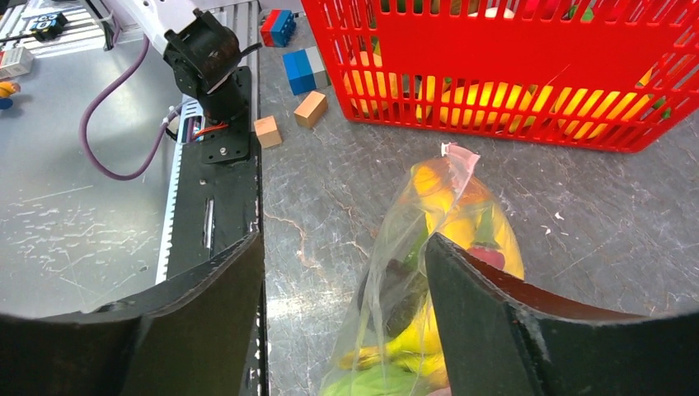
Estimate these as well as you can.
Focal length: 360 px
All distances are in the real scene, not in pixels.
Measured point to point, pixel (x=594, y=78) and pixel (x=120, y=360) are 42.8 centimeters apart.
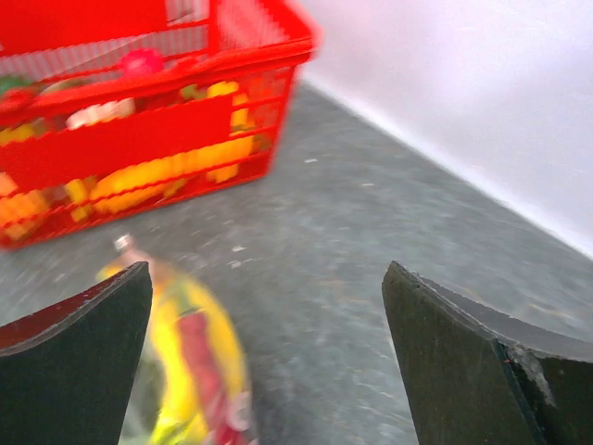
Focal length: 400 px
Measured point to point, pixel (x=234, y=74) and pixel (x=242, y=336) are 29.0 centimeters apart.
